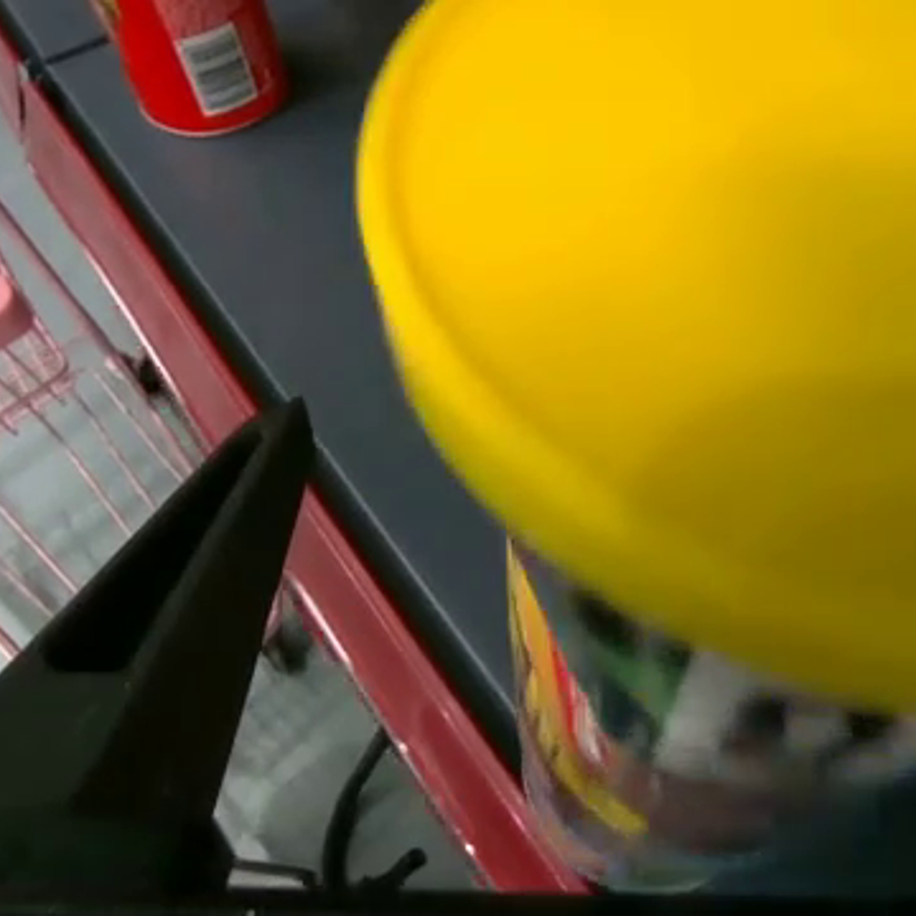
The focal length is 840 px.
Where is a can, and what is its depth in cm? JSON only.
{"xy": [197, 47], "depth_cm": 32.7}
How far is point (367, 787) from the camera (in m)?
1.068
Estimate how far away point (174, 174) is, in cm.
35.1
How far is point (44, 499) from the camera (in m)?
1.245
